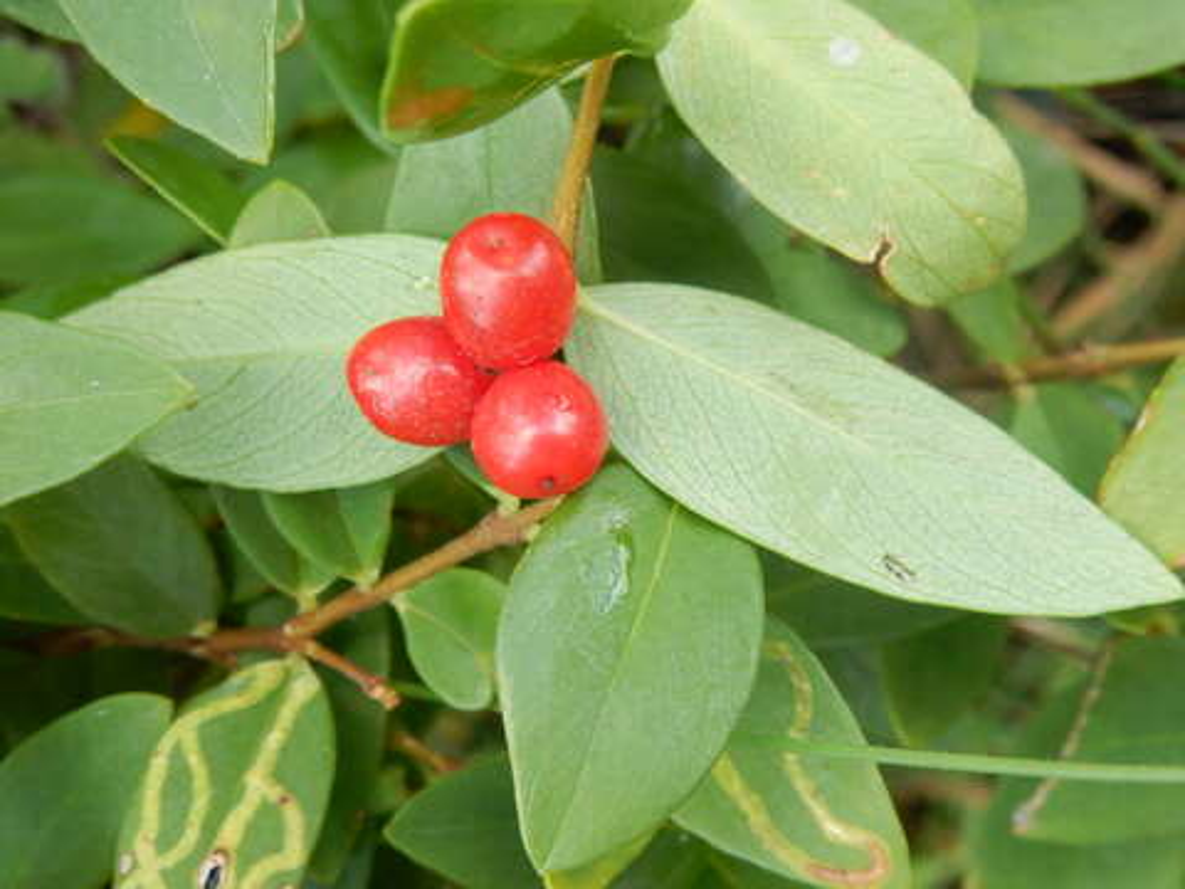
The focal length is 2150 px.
The brown stem at column 423, row 569 and the glossy red fruit at column 507, row 290 are 2.8 cm apart.
The dew drop at column 608, row 576 has a depth from the camera of 12.6 cm.
In camera coordinates, the green leaf at column 623, row 667 has a depth of 12.2 cm.
